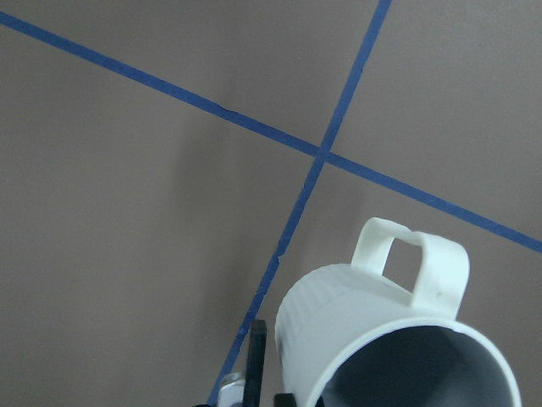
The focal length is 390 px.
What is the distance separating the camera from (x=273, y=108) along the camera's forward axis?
13.68 inches

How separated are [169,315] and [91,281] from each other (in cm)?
8.1

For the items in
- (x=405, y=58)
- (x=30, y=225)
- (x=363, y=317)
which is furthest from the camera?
(x=30, y=225)

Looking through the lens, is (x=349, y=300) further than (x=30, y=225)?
No

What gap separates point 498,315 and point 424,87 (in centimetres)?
22.5

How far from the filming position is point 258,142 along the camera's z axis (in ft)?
1.154

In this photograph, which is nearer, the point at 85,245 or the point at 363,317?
the point at 363,317

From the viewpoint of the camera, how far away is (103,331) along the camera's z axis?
379 mm

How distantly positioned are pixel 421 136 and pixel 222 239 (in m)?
0.202

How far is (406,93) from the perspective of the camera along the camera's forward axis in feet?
1.130

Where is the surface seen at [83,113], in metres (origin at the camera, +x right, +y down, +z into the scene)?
(-0.167, -0.082, 0.349)

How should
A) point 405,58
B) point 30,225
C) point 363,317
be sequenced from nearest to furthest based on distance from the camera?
point 363,317, point 405,58, point 30,225

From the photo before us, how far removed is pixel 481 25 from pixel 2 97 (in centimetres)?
42.3

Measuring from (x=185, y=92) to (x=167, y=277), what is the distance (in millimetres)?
170

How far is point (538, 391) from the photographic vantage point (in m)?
0.385

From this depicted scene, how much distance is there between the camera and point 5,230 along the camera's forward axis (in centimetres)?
36.6

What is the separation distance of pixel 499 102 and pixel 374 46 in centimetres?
12.0

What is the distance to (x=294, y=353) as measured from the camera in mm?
173

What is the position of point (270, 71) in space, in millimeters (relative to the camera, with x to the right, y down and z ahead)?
(-1, -117, 343)

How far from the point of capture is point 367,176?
356 millimetres

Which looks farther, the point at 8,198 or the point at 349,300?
the point at 8,198

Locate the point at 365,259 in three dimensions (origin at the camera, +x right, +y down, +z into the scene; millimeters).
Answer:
(60, 34, 250)

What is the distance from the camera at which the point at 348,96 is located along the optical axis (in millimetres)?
345
